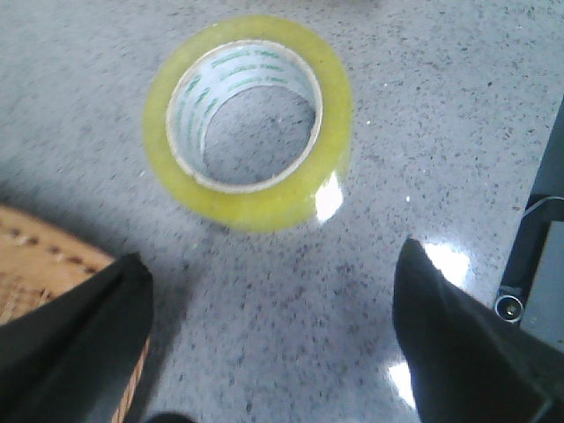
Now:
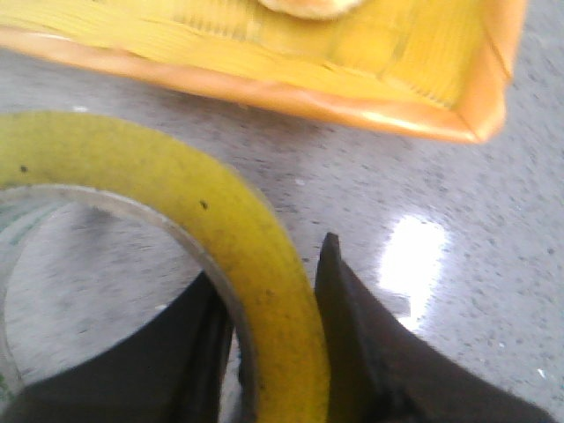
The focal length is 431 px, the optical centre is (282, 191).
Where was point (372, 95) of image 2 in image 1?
out of view
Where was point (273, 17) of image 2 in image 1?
out of view
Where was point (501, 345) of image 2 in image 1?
[444, 160]
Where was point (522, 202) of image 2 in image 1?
[468, 46]
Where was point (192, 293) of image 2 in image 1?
on the gripper
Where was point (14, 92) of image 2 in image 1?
out of view
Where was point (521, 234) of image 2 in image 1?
[466, 72]
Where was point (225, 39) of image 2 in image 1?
out of view
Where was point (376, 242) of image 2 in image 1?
hidden
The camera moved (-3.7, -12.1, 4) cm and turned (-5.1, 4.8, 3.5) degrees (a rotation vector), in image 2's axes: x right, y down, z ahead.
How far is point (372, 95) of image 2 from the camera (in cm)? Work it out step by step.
In image 1: out of view, so can't triangulate
Estimated depth ≈ 16.8 cm
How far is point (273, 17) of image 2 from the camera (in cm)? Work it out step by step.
In image 1: out of view, so can't triangulate
Estimated depth ≈ 22.3 cm
